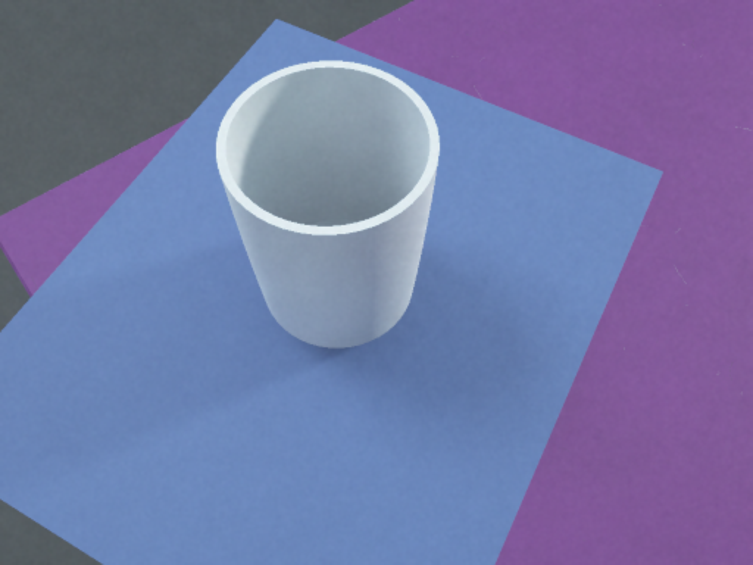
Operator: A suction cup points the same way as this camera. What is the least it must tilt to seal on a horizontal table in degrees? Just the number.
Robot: 29
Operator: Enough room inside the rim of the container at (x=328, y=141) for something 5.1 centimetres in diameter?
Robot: yes
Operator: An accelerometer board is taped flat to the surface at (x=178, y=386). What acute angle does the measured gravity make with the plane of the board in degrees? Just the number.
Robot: 90
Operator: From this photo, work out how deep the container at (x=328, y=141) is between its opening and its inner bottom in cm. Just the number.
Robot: 12.5
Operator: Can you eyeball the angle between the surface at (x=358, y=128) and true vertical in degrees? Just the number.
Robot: 2
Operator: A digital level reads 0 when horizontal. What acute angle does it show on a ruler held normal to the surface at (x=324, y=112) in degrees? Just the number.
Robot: 1
